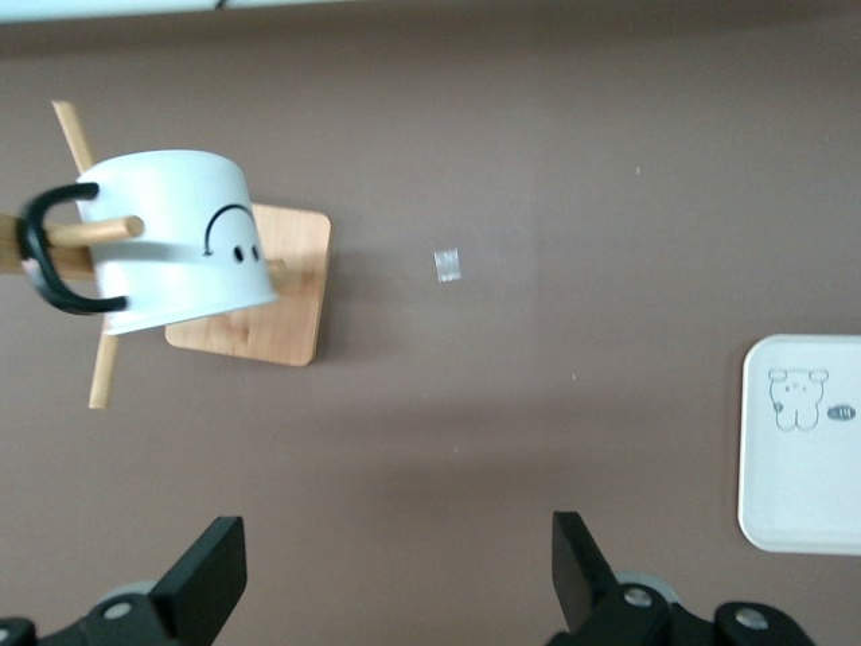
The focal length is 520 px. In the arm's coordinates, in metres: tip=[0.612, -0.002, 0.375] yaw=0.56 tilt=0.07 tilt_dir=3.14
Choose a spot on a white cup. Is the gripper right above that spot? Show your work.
White cup: pixel (195, 265)
Where the gripper would land: (448, 370)
Error right in the picture ≈ -0.112 m
Error up in the picture ≈ 0.091 m
Picture right, in the arm's axes = (cos(yaw), sin(yaw)) = (cos(0.56), sin(0.56)) = (0.847, 0.531)
Picture up, in the arm's axes = (-sin(yaw), cos(yaw)) = (-0.531, 0.847)
Move = error right × picture right + error up × picture up = -0.112 × (0.847, 0.531) + 0.091 × (-0.531, 0.847) = (-0.143, 0.018) m
New position = tip + move = (0.612, -0.002) + (-0.143, 0.018) = (0.469, 0.016) m
Distance to move = √((-0.143)² + 0.018²) = 0.144 m
Lined up (within 0.02 m)? 0.144 ≥ 0.02, so no
